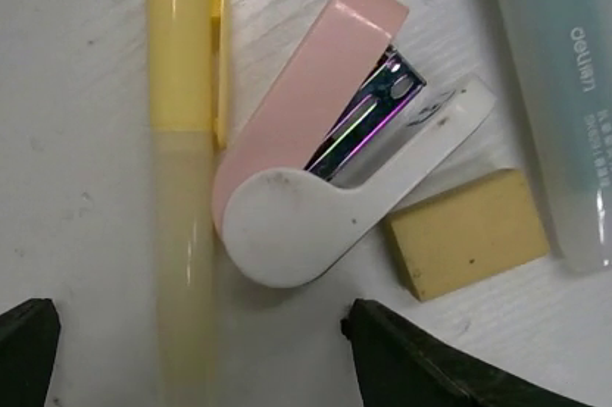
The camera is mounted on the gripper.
To hide the small yellowish block located at [474, 232], which half of the photo should you cover, the right or left?
right
To blur out the small yellowish block located at [474, 232] for privacy, which half of the image should I blur, left or right?
right
